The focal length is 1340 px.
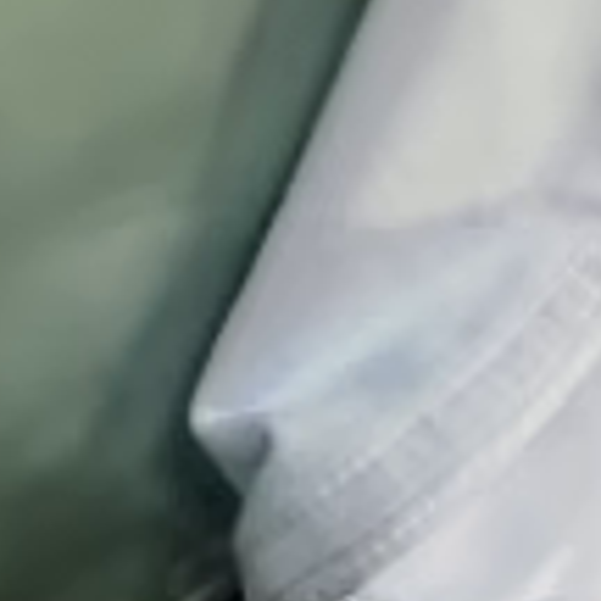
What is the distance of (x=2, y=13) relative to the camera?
0.340 ft

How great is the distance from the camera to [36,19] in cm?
10.6

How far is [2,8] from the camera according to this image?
0.340 ft

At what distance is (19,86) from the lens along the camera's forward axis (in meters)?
0.11
